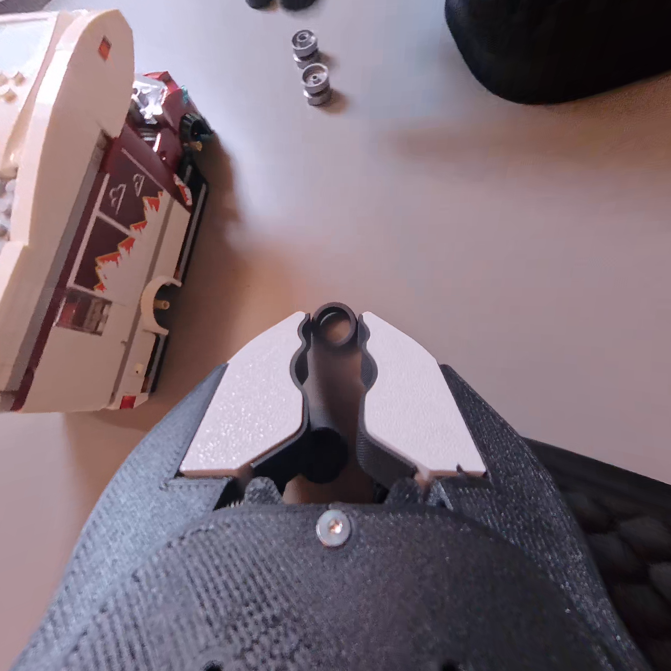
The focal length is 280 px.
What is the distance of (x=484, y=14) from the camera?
157 millimetres

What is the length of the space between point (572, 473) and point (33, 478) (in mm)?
262

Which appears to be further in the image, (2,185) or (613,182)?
(613,182)

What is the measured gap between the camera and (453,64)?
6.81 inches

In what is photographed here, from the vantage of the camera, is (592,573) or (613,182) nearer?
(592,573)

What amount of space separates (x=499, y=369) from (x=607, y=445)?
0.051 m

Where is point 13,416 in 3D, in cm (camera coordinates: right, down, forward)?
(-19.0, 4.8, 16.6)

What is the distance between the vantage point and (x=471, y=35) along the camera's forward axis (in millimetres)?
162

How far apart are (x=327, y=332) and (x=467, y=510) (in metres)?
0.104

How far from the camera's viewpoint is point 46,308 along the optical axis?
4.02 inches

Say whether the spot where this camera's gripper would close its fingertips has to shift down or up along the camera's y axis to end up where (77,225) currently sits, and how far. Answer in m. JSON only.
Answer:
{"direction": "up", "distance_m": 0.033}

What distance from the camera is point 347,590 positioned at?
0.140 feet

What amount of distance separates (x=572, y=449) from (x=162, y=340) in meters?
0.208

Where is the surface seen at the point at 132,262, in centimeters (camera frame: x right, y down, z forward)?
(-9.6, -3.5, 13.4)

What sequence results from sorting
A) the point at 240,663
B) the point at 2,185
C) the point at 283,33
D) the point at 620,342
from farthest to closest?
the point at 283,33
the point at 620,342
the point at 2,185
the point at 240,663

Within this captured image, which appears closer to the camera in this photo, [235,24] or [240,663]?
[240,663]

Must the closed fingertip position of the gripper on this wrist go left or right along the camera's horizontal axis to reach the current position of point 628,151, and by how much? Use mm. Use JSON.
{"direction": "right", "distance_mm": 152}

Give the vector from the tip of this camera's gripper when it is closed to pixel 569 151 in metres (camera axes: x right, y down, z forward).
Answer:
(0.125, -0.089, 0.006)

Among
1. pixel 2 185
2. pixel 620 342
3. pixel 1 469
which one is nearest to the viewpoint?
pixel 2 185

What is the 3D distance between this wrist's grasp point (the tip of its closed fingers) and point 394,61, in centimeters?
17.4

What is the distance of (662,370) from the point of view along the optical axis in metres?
0.123

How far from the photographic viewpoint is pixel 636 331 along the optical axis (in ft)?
0.420

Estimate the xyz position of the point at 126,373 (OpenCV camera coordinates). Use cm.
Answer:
(-10.2, 1.8, 13.8)

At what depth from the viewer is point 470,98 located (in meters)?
0.167

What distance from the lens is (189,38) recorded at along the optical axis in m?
0.212

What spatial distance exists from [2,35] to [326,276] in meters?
0.157

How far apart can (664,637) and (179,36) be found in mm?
414
